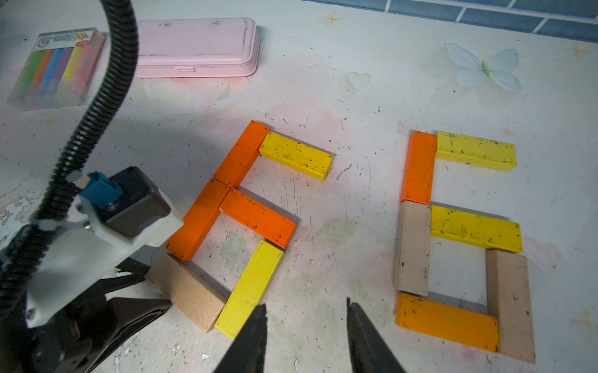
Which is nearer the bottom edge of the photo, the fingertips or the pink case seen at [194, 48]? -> the fingertips
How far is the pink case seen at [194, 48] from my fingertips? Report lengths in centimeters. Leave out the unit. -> 37.0
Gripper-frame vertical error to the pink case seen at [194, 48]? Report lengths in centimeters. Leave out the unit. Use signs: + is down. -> -12.9
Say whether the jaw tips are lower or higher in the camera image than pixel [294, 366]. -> higher
